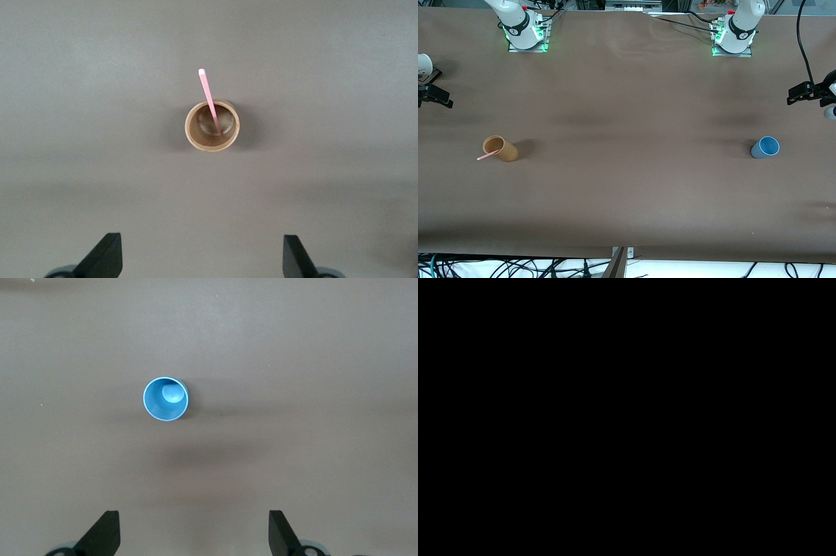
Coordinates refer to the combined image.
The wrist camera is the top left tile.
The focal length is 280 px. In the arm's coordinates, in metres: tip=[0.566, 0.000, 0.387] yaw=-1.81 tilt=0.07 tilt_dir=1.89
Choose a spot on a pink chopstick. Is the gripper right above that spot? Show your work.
Pink chopstick: at (210, 101)
Spot straight below the gripper: (227, 141)
Offset right in the image ~ -0.018 m
Offset up in the image ~ 0.081 m
Image right, in the arm's axes = (cos(yaw), sin(yaw)) = (cos(-1.81), sin(-1.81)) = (-0.237, -0.972)
Image up, in the arm's axes = (-sin(yaw), cos(yaw)) = (0.972, -0.237)
Move = offset right * image right + offset up * image up = -0.018 * (-0.237, -0.972) + 0.081 * (0.972, -0.237) = (0.083, -0.002) m
Target = tip + move = (0.566, 0.000) + (0.083, -0.002) = (0.649, -0.002) m
Distance to move = sqrt(0.083**2 + (-0.002)**2) = 0.083 m
Lined up (within 0.02 m)? 0.083 >= 0.02, so no
